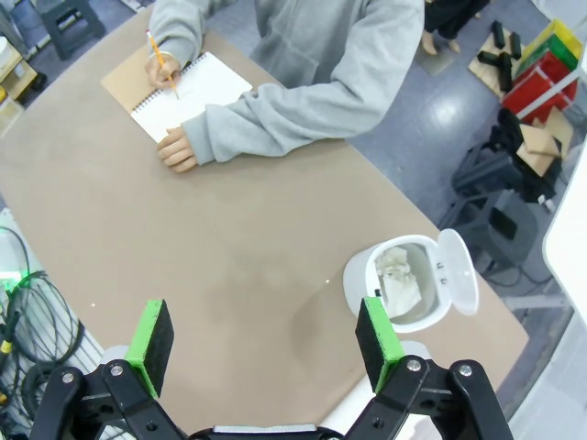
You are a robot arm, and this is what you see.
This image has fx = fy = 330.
Which lies at a shorter distance from the camera: the open white bin at (x=359, y=275) or pixel (x=536, y=325)? The open white bin at (x=359, y=275).
Which lies at a shorter distance from the camera: pixel (x=139, y=186) or pixel (x=66, y=35)? Pixel (x=139, y=186).
Need to know the nearer one: pixel (x=392, y=75) or pixel (x=520, y=345). Pixel (x=392, y=75).
